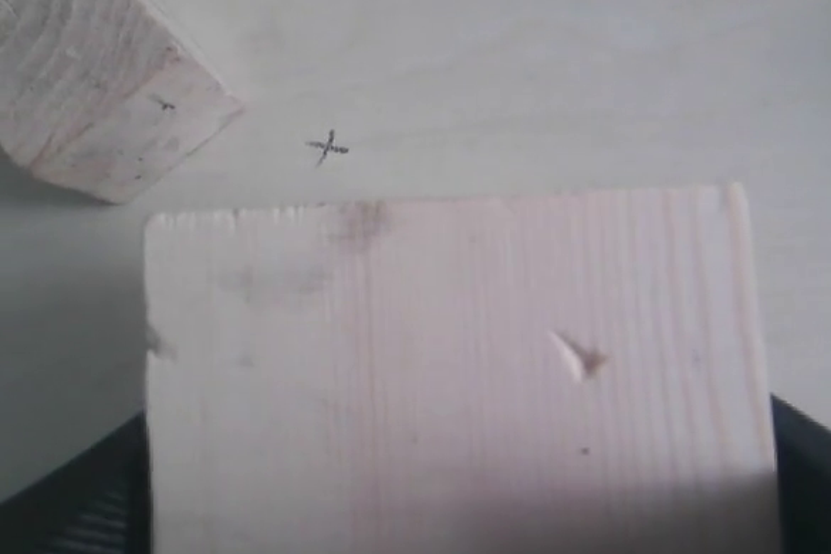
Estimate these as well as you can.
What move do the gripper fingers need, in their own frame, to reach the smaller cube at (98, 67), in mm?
Left 70 millimeters, up 57 millimeters, forward 40 millimeters
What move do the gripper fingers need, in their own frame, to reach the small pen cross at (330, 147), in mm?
Left 32 millimeters, up 33 millimeters, forward 73 millimeters
